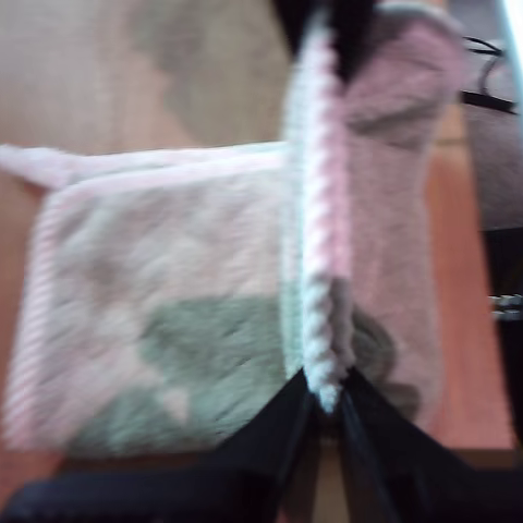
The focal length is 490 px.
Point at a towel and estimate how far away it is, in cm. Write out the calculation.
Location: (195, 275)
Edge pixels: (32, 239), (426, 222)
Apparent size = sqrt((426 - 32)^2 + (239 - 222)^2) = 394 px
Real size ≈ 18.8 cm
Depth = focal length * real size / apparent size = 490 * 18.8 / 394 = 23.4 cm
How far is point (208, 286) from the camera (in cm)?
22.2
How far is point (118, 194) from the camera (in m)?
0.242
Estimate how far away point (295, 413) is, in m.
0.099
